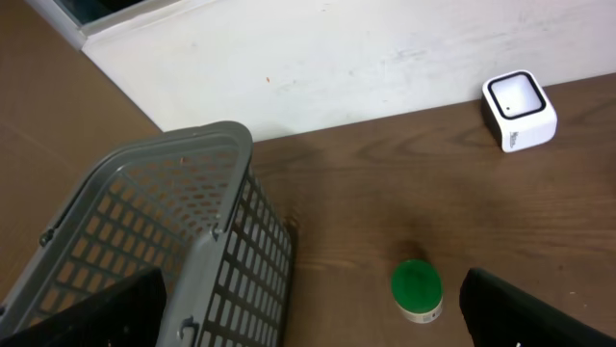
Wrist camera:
foreground pick, pixel (194, 269) vs pixel (67, 263):
pixel (67, 263)
viewer distance to pixel (175, 195):
56.6 cm
measured depth of pixel (165, 191):
55.5 cm
pixel (343, 329) camera distance:
48.6 cm
